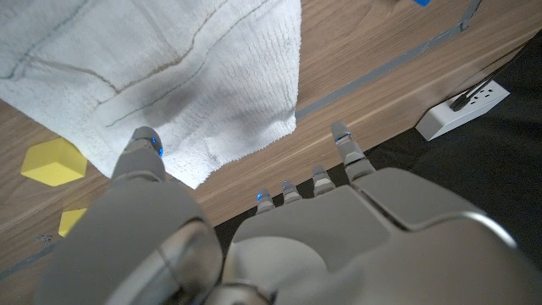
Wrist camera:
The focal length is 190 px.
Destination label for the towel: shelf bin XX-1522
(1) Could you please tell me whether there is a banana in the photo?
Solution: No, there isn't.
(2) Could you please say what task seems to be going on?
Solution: The robot hand seems to be reaching to handle a white towel on a wooden table.
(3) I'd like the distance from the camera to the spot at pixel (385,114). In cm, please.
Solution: 38.5 cm, roughly.
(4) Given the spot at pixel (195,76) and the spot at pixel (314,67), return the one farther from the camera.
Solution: It would be the spot at pixel (314,67).
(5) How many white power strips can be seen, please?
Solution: One.
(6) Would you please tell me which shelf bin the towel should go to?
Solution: The towel should go to shelf bin XX-1522.
